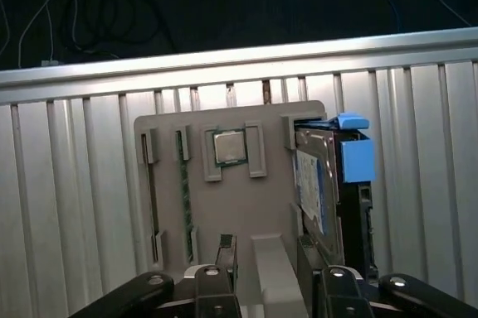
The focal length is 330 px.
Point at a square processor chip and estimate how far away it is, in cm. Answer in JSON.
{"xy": [227, 146], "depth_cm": 34.6}
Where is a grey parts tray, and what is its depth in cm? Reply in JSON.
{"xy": [244, 207], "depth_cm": 35.5}
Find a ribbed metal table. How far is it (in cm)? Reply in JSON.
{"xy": [60, 195], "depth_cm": 36.1}
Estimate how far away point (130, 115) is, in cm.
36.1
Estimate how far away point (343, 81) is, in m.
0.365
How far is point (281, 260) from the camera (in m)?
0.286
